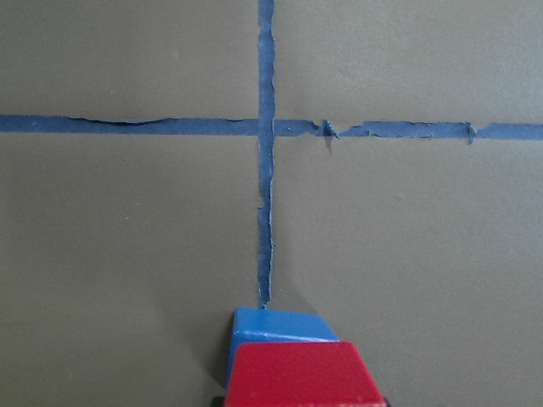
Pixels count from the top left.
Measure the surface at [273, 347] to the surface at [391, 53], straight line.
7.3in.
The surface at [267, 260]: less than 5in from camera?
No.
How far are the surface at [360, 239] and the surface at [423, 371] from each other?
3.4in.
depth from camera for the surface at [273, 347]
6.4in.
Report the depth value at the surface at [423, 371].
9.1in.
